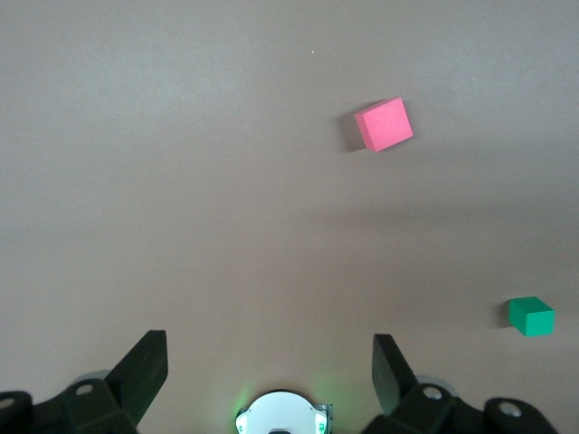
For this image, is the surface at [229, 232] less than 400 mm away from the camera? No.
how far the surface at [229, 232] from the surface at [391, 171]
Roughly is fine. 295 mm.
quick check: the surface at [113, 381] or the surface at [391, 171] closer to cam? The surface at [113, 381].
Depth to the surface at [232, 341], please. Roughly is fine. 677 mm.
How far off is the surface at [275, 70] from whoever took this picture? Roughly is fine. 536 mm.
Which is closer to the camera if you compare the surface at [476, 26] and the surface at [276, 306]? The surface at [476, 26].
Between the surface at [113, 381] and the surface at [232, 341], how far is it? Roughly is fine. 593 mm.
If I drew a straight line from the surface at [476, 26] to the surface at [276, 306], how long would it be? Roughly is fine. 564 mm.
